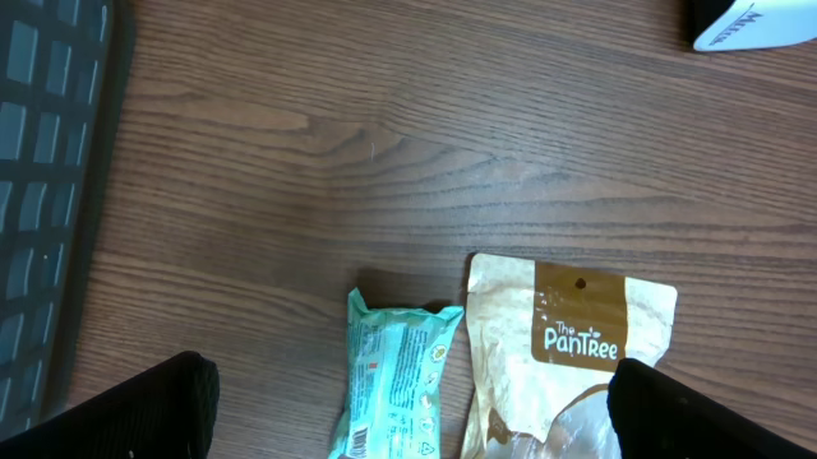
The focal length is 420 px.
which direction does the PanTree pouch at column 559, row 319 need to go to line up with the gripper, right or left as seen in the picture?
(A) right (B) left
B
Across the image, toward the PanTree pouch at column 559, row 319, which way does the green packet at column 398, row 338 need to go? Left or right?
(A) left (B) right
B
